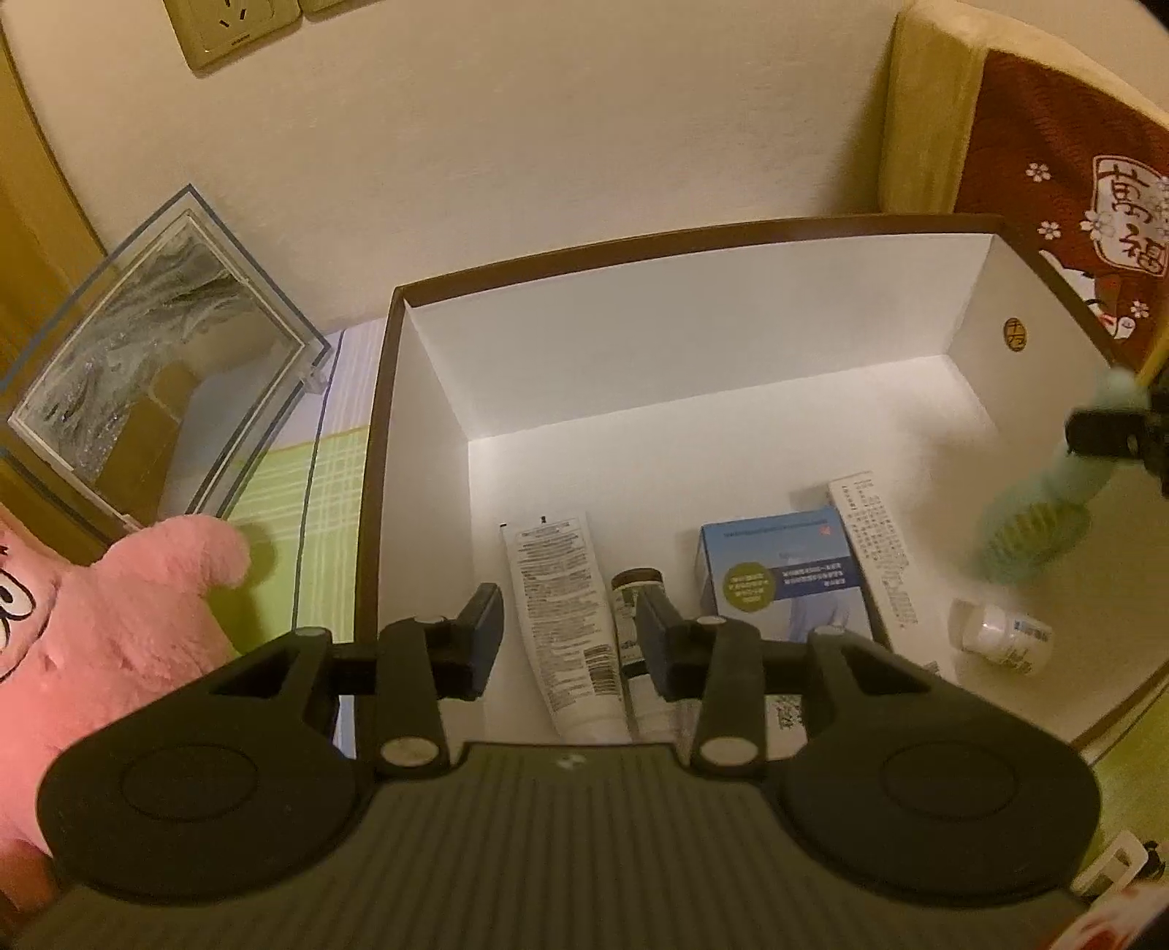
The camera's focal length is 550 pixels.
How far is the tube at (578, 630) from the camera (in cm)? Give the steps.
Physical size ≈ 4.2 cm
Edges: (523, 641), (614, 623)
Size in the image = √((614 - 523)² + (641 - 623)²) = 93 px
Distance = focal length · physical size / size in the image = 550 · 4.2 / 93 = 24.8 cm
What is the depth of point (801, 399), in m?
0.309
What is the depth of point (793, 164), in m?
0.368
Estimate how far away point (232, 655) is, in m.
0.216
